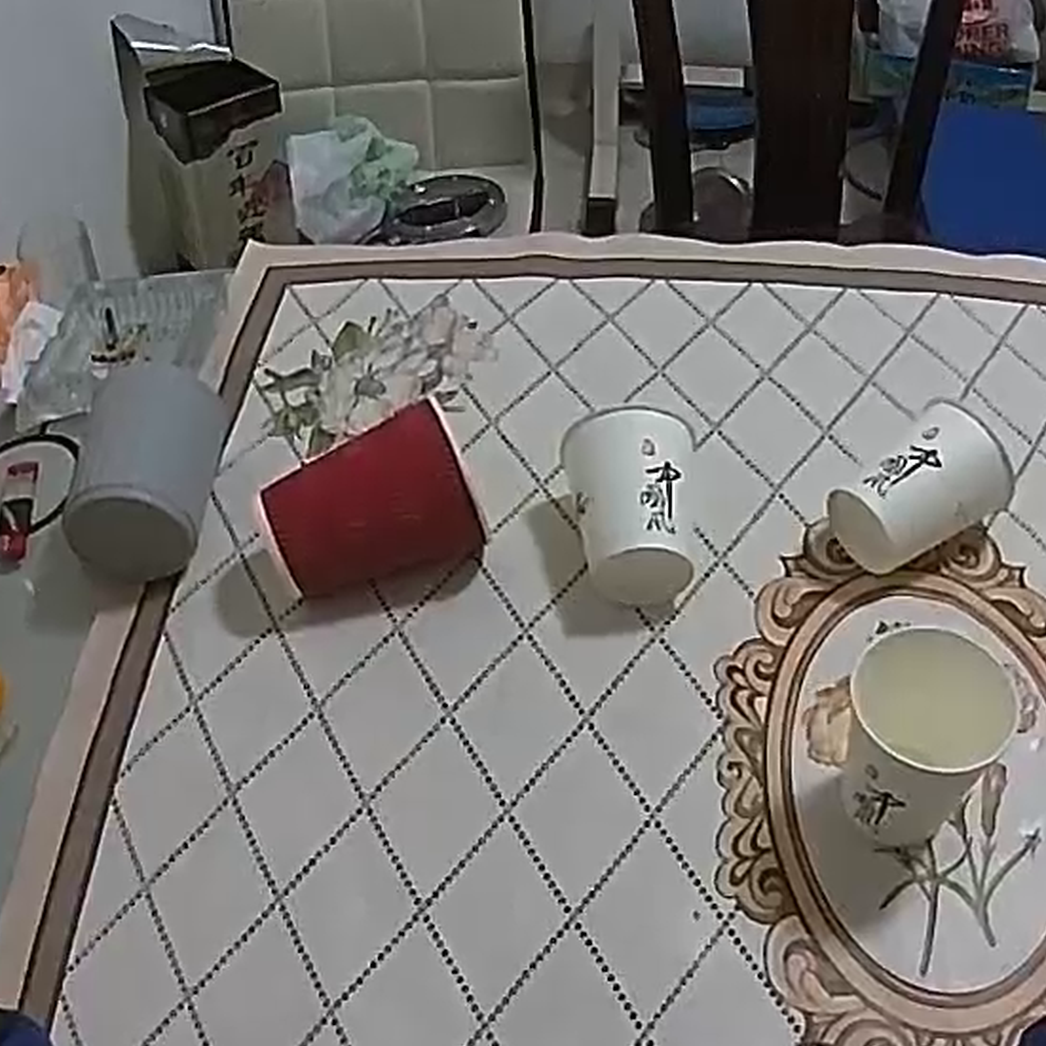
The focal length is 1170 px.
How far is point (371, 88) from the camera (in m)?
1.42
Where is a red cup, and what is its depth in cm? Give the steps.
Position in the image: (376, 507)
Edges: (273, 542), (462, 471)
Size in pixels = √((462 - 273)² + (542 - 471)²) = 202 px
Actual size ≈ 10.5 cm
Depth = focal length × actual size / size in pixels = 1170 × 10.5 / 202 = 60.8 cm
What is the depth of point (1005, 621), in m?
0.60
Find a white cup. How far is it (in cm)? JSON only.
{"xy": [934, 481], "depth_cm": 59.0}
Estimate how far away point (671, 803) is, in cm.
55.1
